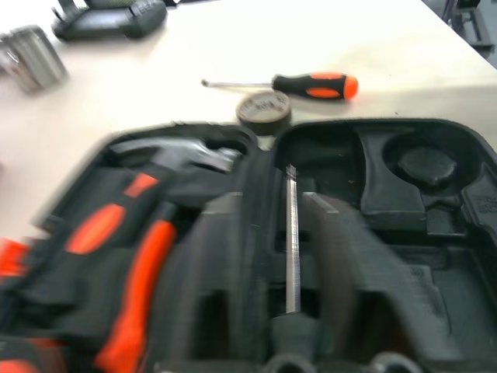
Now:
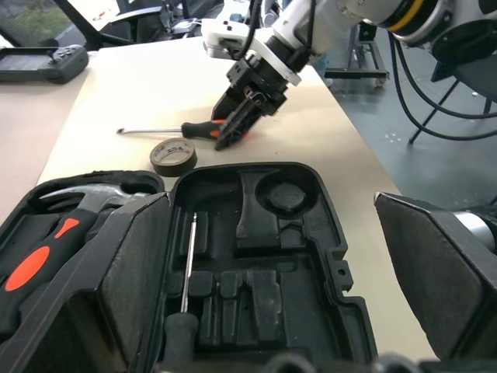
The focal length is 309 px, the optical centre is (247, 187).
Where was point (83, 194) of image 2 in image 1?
[161, 149]
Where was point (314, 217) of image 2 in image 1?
[481, 194]
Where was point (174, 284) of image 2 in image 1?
[278, 270]
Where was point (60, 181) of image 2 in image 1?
[135, 132]
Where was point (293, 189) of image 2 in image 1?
[437, 155]
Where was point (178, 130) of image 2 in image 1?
[268, 85]
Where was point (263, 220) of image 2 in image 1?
[399, 193]
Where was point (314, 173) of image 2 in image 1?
[474, 135]
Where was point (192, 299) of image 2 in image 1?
[305, 293]
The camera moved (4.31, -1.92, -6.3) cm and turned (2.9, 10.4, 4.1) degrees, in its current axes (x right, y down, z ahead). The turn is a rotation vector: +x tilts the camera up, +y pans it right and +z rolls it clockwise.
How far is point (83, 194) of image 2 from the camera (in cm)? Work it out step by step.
Match in image 1: (161, 149)
Lens distortion: small
With the camera's turn undone = (161, 149) rotated by (-2.9, -10.4, -4.1) degrees = (95, 171)
Disparity in y = 171 - 194 = -23 px
Pixels from centre = 171 - 187 = -16 px
Depth = (focal length * move down - pixels from centre * move ahead) / disparity = (309 * (-1.92) - (-16) * (-6.3)) / (-23) = (-593.28 - 100.8) / (-23) = -694.08 / (-23) = 30.2 cm
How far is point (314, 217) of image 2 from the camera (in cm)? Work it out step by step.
Match in image 1: (481, 194)
Lens distortion: small
With the camera's turn undone = (481, 194) rotated by (-2.9, -10.4, -4.1) degrees = (403, 195)
Disparity in x = 403 - 314 = 89 px
Pixels from centre = 403 - 247 = 156 px
Depth = (focal length * move right - pixels from centre * move ahead) / disparity = (309 * 4.31 - 156 * (-6.3)) / 89 = (1331.79 - (-982.8)) / 89 = 2314.59 / 89 = 26.0 cm
